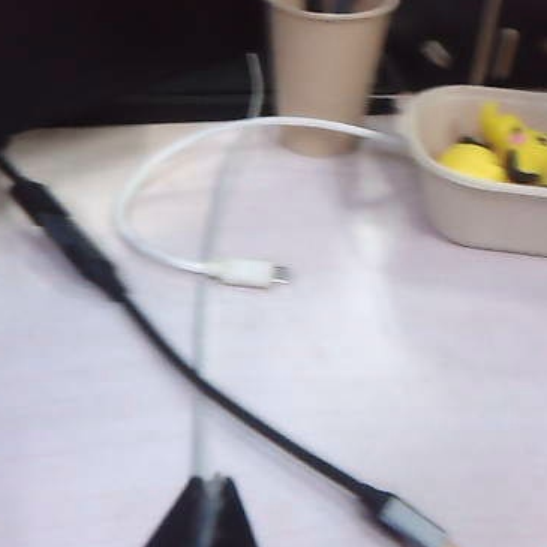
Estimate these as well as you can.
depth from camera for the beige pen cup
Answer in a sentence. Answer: The distance from the camera to the beige pen cup is 371 millimetres.
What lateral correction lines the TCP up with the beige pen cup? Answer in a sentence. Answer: With respect to the gripper tips, the lateral displacement of the beige pen cup is 31 millimetres to the right.
